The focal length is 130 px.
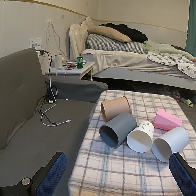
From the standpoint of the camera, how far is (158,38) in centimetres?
270.0

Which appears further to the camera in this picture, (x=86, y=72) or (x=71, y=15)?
(x=71, y=15)

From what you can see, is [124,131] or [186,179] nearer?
[186,179]

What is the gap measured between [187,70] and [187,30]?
1.914 meters

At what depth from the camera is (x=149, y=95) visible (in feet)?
2.218

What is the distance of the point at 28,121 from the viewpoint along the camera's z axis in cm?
81.2

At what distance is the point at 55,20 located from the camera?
50.18 inches

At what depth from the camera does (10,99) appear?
70.2cm

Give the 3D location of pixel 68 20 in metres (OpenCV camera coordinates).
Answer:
(-0.418, -1.038, 1.555)

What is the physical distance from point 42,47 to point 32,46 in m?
0.171

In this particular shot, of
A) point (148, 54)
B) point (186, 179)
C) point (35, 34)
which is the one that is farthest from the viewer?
point (148, 54)

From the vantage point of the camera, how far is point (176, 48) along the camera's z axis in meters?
2.029

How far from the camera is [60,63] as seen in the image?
54.28 inches

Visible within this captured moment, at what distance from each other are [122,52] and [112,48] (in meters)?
0.158

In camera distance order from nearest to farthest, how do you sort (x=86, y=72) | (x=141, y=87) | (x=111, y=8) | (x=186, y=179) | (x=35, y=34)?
(x=186, y=179) < (x=35, y=34) < (x=86, y=72) < (x=141, y=87) < (x=111, y=8)

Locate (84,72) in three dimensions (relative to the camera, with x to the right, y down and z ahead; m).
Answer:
(-0.140, -0.264, 1.377)

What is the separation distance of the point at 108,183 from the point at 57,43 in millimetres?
1503

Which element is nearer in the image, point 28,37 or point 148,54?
point 28,37

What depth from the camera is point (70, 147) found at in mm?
624

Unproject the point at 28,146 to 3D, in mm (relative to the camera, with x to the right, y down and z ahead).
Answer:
(-380, 241, 615)

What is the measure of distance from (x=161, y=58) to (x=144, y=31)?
159.4cm

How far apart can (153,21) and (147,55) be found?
5.415ft

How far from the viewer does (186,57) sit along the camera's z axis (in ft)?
5.582
